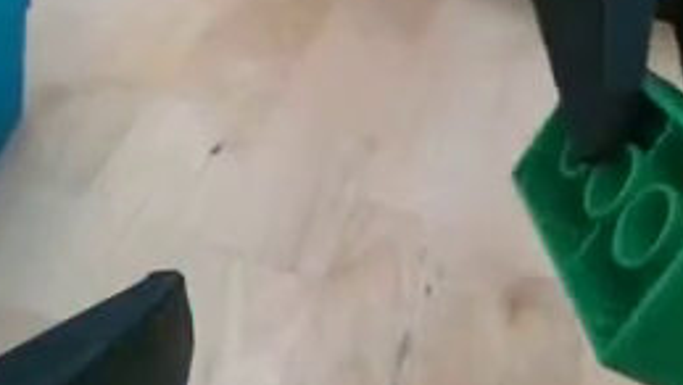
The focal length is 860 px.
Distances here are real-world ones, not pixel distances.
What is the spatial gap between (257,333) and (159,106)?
11.6 centimetres

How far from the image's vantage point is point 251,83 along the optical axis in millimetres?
371

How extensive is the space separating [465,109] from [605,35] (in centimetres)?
24.6

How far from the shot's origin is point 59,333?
8.9 centimetres

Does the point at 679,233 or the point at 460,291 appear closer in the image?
the point at 679,233

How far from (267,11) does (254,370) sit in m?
0.196

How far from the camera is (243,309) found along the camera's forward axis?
0.290 metres

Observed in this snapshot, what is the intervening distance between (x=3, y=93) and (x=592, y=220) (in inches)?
9.54

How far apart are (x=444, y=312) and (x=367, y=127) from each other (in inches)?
3.76

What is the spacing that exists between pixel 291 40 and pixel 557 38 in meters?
0.264

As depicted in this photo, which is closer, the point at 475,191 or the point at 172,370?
the point at 172,370

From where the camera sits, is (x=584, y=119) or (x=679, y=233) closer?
(x=679, y=233)

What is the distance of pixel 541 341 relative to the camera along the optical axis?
297 mm

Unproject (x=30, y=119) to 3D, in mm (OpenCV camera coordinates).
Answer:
(-120, -29, 338)

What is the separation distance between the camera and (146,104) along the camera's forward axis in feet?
1.159

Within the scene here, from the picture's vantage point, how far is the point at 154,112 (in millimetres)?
350

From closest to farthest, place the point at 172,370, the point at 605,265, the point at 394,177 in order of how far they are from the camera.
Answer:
the point at 172,370, the point at 605,265, the point at 394,177

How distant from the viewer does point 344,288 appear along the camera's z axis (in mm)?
302

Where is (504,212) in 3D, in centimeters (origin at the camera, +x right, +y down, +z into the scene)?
(6.5, 0.8, 33.7)

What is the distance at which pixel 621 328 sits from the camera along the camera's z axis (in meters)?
0.116

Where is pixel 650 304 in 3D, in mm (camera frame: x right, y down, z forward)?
(40, 14, 109)

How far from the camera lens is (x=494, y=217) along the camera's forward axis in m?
0.334

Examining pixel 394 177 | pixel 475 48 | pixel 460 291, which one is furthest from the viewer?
pixel 475 48
